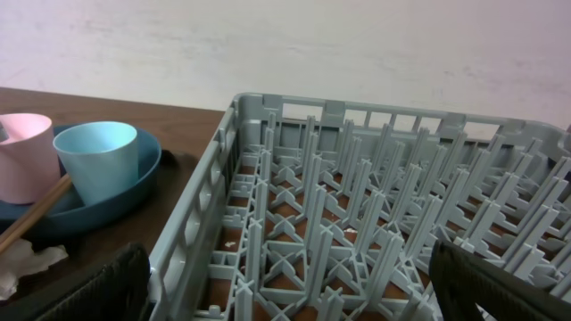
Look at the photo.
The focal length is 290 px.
Is the gripper more to the left than the blue plate at column 72, row 218 is?
no
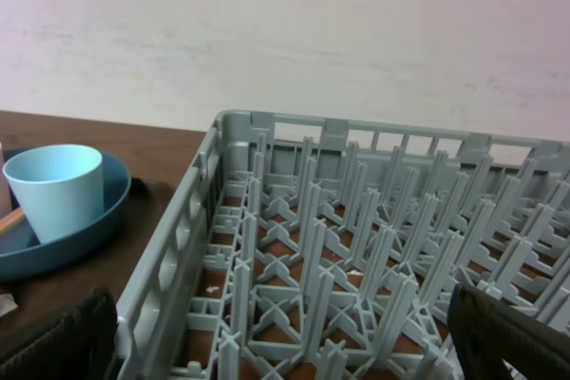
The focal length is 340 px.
Is the gripper more to the left than the blue plate at column 16, row 258 is?
no
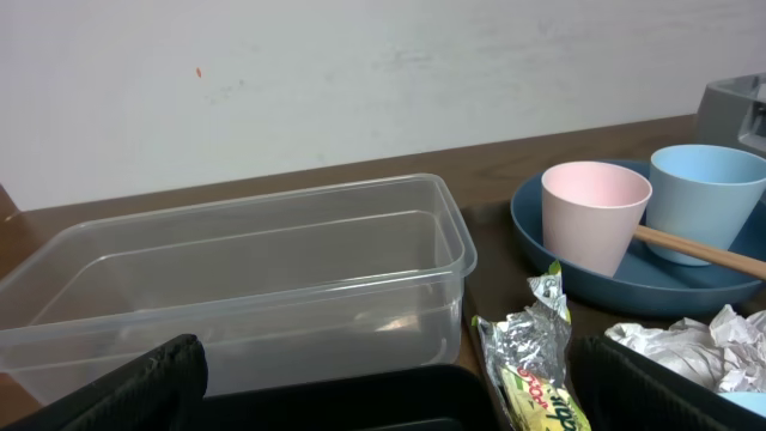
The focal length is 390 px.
Is the gripper more to the left than the blue plate at column 655, row 287 is?
yes
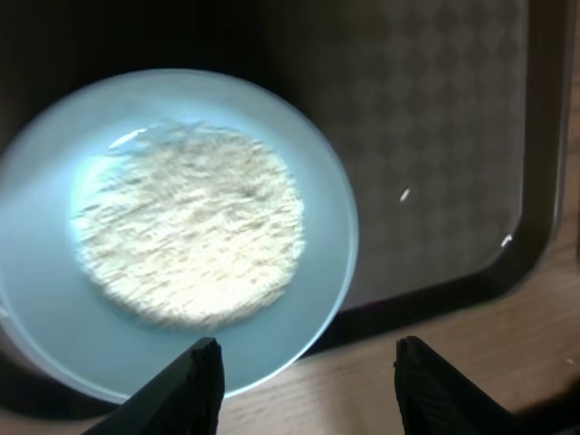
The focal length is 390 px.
Is the gripper more to the left than the bowl at column 102, row 351 is?
no
